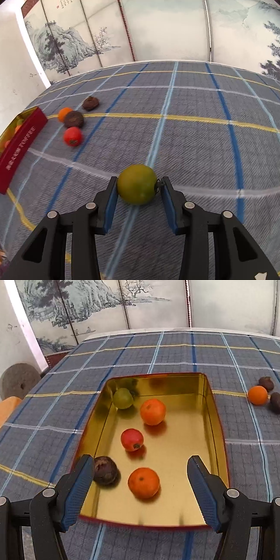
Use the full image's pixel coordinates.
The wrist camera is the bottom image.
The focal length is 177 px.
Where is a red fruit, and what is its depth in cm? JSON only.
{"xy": [131, 439], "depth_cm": 23.6}
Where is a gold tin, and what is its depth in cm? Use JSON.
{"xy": [215, 419], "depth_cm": 22.2}
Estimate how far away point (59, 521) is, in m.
0.058
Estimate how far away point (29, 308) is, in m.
1.179
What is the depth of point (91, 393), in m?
0.378
